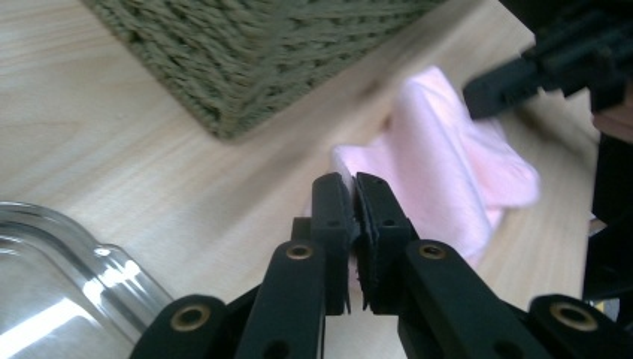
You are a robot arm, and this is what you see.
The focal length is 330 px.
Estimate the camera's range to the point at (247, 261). 0.123 m
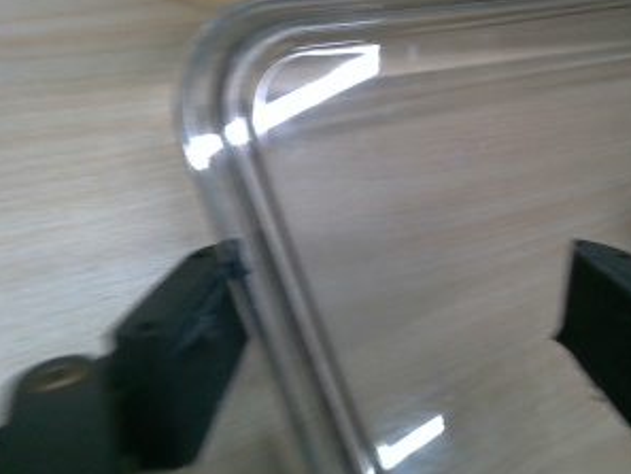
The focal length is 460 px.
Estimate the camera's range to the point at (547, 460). 0.117 m
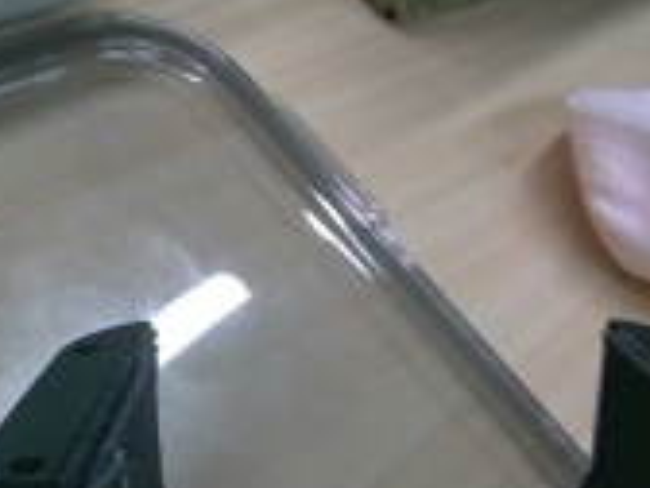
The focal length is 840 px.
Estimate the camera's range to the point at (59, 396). 0.085 m
